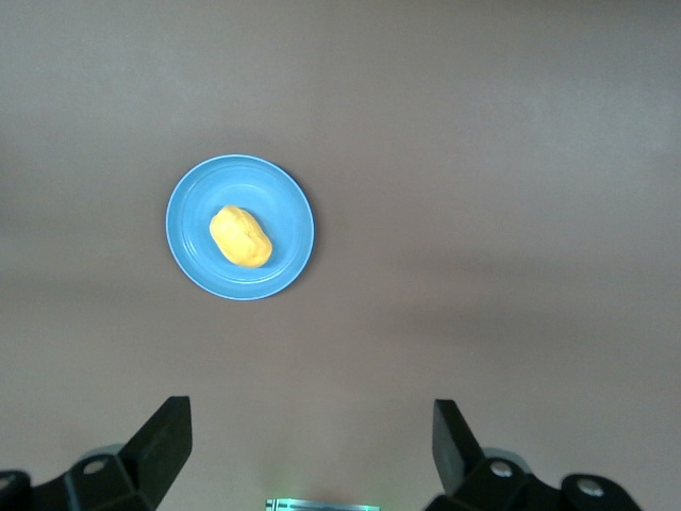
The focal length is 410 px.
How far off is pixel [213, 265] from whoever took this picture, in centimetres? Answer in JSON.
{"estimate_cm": 57.5}
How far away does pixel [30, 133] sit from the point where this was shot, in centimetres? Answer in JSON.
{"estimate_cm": 54.2}
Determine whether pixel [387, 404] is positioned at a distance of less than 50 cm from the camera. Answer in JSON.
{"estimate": false}
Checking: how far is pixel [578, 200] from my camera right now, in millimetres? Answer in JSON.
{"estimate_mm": 562}
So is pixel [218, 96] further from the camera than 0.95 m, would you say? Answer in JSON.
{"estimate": false}
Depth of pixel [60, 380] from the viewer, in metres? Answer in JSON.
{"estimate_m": 0.626}
